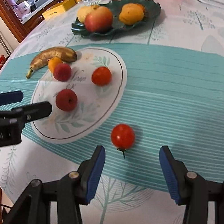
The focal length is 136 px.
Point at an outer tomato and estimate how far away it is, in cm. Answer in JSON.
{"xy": [122, 136], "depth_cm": 13.9}
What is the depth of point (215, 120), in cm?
15.1
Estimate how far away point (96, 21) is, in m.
0.229
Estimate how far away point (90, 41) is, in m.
0.267
